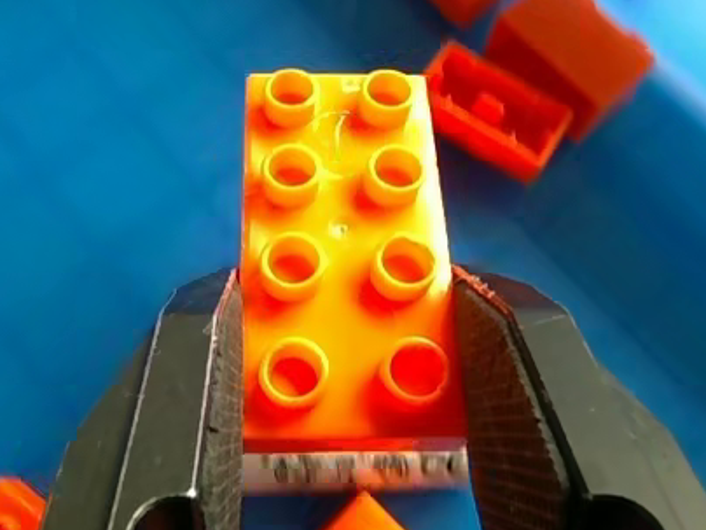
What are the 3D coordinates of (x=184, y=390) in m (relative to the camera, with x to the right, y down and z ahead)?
(-0.017, 0.013, 0.068)

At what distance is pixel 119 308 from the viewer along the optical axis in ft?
0.453

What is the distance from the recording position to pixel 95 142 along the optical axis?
0.150 m

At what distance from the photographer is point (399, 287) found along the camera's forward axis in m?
0.096

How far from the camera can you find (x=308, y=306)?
98mm

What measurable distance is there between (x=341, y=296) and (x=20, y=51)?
10.8 cm

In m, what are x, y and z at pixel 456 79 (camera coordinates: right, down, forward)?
(0.022, -0.040, 0.148)

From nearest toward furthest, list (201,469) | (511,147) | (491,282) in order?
1. (201,469)
2. (491,282)
3. (511,147)

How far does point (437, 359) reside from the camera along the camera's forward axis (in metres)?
0.095

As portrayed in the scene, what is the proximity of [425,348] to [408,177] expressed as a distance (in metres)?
0.028

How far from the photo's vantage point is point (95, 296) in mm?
139

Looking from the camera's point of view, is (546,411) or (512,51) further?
(512,51)

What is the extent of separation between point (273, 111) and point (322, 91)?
0.034ft

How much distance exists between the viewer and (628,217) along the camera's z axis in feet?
0.491

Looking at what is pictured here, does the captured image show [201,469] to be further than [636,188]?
No

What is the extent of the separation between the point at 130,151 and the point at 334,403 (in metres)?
0.086

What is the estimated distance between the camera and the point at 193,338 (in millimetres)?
75

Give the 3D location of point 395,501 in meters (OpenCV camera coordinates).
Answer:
(0.008, 0.043, 0.129)

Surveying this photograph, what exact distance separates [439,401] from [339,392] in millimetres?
13

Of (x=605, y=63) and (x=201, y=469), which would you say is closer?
(x=201, y=469)

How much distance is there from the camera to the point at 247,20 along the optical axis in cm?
16.2

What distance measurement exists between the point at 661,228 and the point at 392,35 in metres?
0.073

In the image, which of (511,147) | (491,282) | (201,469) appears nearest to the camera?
(201,469)
